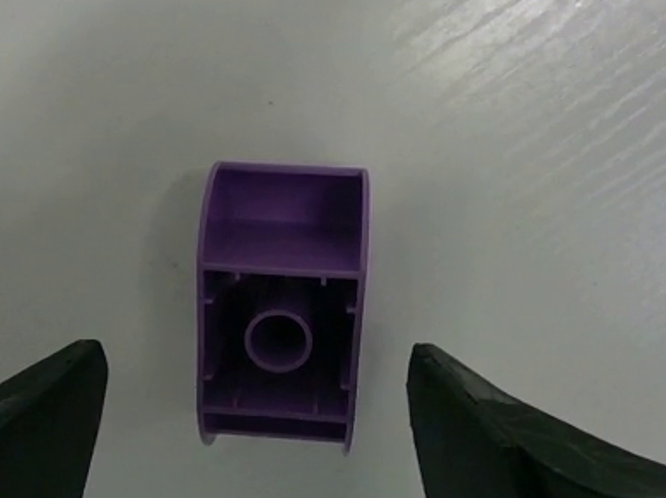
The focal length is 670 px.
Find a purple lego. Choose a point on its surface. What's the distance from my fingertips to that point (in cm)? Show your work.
Where the fingertips would meet: pixel (253, 357), depth ≈ 14.9 cm
Purple lego: pixel (284, 239), depth ≈ 13.6 cm
Forward = object depth - fingertip depth = 13.6 - 14.9 = -1.3 cm
Right of the fingertips ≈ 0.7 cm
Down from the fingertips ≈ -2.5 cm
Total distance = sqrt(forward^2 + right^2 + down^2) = sqrt((-1.3)^2 + 0.7^2 + (-2.5)^2) = 2.9 cm
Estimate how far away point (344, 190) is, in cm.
13.9
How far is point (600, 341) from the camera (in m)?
0.167
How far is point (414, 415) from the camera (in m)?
0.147
